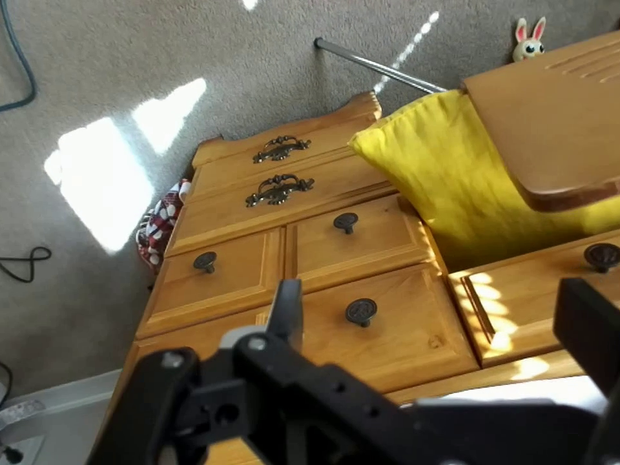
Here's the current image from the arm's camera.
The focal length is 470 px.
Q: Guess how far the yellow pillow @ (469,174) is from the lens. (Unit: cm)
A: 51.9 cm.
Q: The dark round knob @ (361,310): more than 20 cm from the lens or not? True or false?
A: True.
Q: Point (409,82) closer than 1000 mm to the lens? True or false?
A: True.
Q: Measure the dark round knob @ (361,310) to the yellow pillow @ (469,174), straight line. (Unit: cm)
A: 20.2 cm.
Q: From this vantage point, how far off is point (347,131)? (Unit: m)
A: 0.841 m.
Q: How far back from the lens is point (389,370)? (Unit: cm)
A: 39.9 cm.
